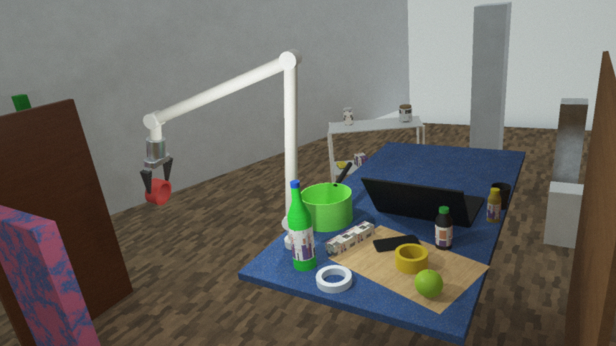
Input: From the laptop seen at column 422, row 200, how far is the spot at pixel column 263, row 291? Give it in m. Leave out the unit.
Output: 1.61
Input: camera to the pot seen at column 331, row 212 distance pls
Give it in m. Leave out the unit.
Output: 1.57
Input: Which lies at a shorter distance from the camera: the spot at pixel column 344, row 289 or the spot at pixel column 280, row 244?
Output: spot at pixel column 344, row 289
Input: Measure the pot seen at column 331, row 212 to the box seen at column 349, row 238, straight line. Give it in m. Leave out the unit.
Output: 0.14
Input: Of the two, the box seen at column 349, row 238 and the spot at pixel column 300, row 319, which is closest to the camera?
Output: box seen at column 349, row 238
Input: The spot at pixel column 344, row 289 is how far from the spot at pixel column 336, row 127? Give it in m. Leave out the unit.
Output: 1.78
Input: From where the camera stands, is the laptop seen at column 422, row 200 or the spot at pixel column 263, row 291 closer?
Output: laptop seen at column 422, row 200
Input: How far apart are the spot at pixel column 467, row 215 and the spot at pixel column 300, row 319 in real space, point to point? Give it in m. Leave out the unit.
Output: 1.39
